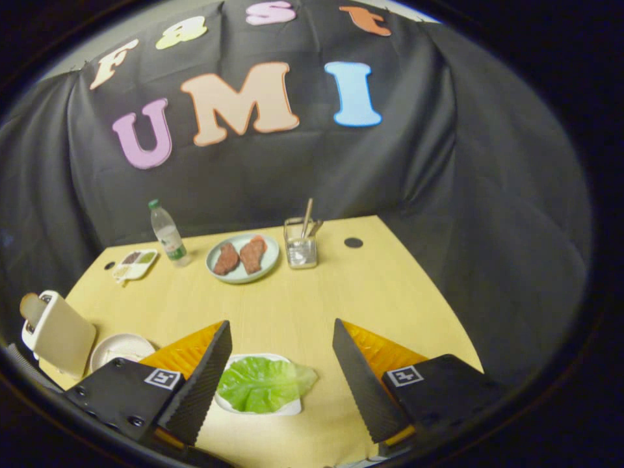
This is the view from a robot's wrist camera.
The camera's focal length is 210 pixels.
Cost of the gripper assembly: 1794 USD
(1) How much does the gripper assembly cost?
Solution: The gripper assembly costs 1794 USD.
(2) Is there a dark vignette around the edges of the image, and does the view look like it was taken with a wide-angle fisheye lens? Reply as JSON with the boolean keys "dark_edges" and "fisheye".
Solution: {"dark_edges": true, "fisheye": true}
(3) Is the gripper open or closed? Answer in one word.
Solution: Open
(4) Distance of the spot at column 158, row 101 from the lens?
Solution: 47 cm, roughly.
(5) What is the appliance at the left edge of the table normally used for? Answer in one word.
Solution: Toasting
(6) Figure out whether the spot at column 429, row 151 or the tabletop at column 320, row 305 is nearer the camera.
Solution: The tabletop at column 320, row 305 is closer.
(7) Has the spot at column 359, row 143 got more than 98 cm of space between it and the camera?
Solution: no
